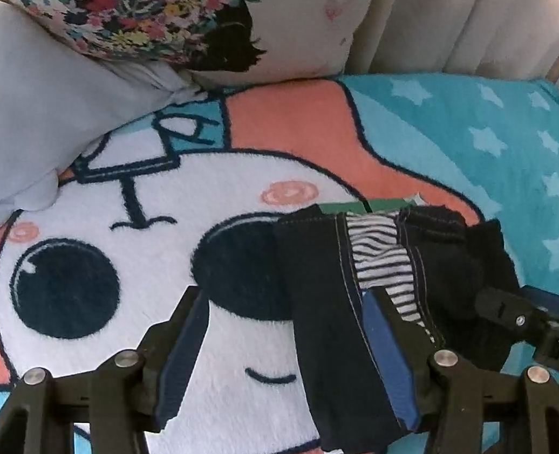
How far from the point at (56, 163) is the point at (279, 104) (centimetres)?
22.9 centimeters

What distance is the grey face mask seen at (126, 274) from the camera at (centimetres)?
I can't answer that: there isn't a grey face mask in the photo.

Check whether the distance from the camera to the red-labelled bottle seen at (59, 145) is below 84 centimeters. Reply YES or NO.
I can't spot any red-labelled bottle.

